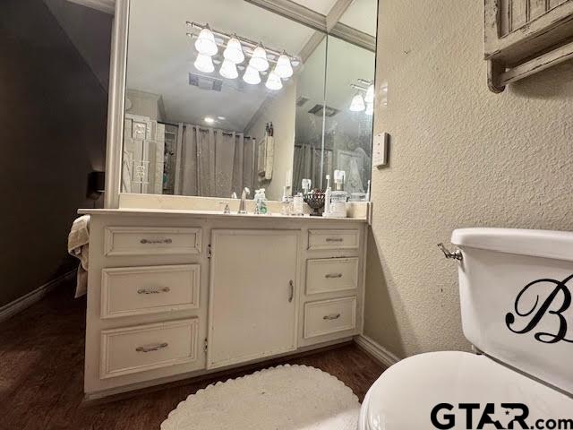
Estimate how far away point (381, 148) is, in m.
1.337
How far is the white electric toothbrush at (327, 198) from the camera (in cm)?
161.1
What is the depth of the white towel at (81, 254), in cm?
102.0
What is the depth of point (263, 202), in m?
1.591
